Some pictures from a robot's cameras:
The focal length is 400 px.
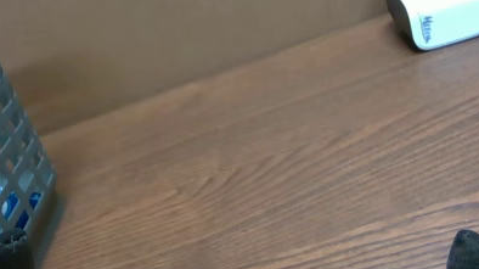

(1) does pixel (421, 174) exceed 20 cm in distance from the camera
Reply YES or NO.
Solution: YES
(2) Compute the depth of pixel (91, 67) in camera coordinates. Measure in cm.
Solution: 62.7 cm
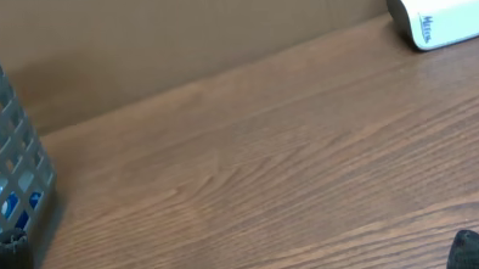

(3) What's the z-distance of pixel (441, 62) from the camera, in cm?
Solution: 44.6 cm
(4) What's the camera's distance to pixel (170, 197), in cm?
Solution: 41.0 cm
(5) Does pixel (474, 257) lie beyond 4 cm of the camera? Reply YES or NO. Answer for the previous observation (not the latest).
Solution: YES
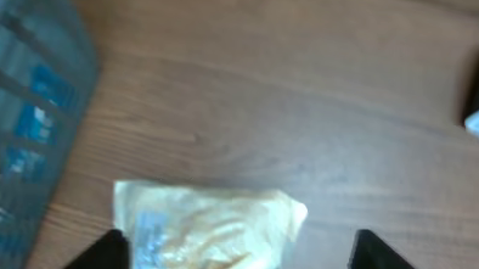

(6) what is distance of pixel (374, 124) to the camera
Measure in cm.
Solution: 48.9 cm
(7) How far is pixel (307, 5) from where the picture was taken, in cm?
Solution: 51.6 cm
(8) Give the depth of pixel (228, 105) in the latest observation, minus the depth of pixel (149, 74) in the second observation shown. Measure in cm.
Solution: -15.0 cm
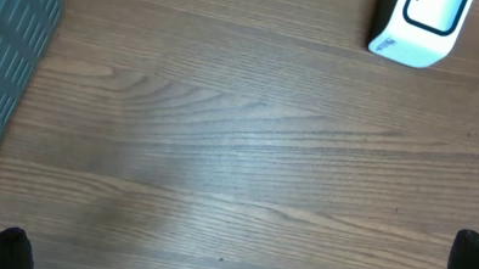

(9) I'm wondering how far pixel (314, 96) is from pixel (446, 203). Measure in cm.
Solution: 22.8 cm
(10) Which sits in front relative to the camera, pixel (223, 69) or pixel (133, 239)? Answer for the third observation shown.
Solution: Pixel (133, 239)
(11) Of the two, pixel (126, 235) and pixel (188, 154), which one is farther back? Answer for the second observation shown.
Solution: Pixel (188, 154)
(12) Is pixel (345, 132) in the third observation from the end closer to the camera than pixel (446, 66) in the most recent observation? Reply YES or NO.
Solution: YES
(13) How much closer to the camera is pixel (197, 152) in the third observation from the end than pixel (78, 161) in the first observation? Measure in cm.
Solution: 8.3 cm
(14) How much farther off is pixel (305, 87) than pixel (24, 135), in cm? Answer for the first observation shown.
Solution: 10.0 cm
